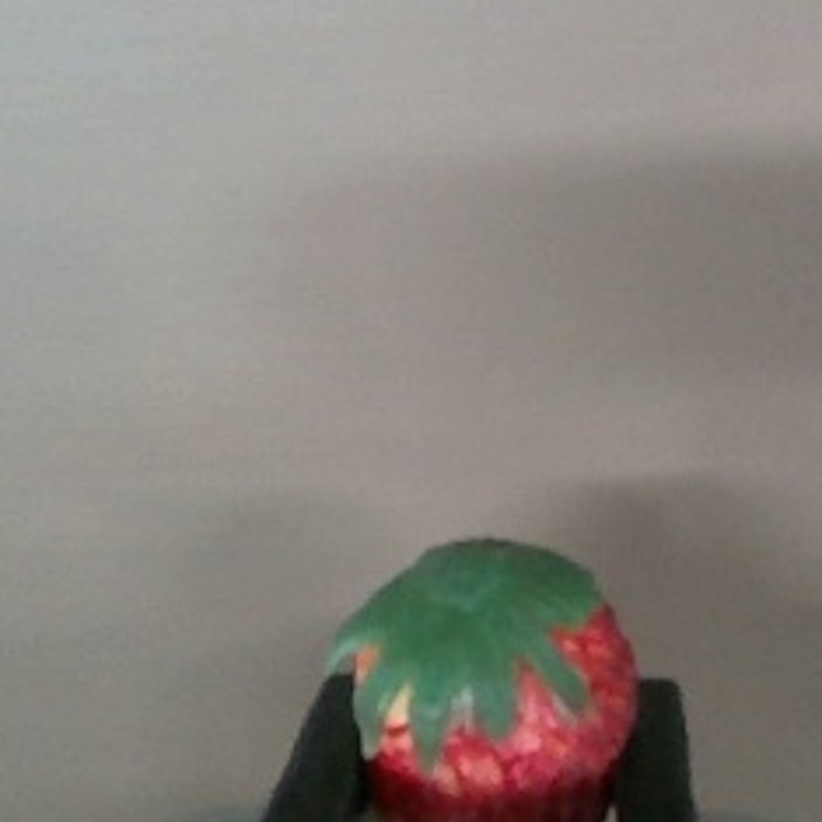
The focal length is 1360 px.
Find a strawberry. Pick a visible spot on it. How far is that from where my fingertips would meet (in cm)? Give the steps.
Where the fingertips would meet: pixel (507, 760), depth ≈ 16.4 cm
Strawberry: pixel (491, 662), depth ≈ 13.6 cm
Forward = object depth - fingertip depth = 13.6 - 16.4 = -2.8 cm
Right of the fingertips ≈ 0.0 cm
Down from the fingertips ≈ -2.0 cm
Distance = √(forward² + right² + down²) = √((-2.8)² + 0.0² + (-2.0)²) = 3.4 cm
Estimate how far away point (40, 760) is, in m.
0.198
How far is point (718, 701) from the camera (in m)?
0.195
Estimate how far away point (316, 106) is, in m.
0.183
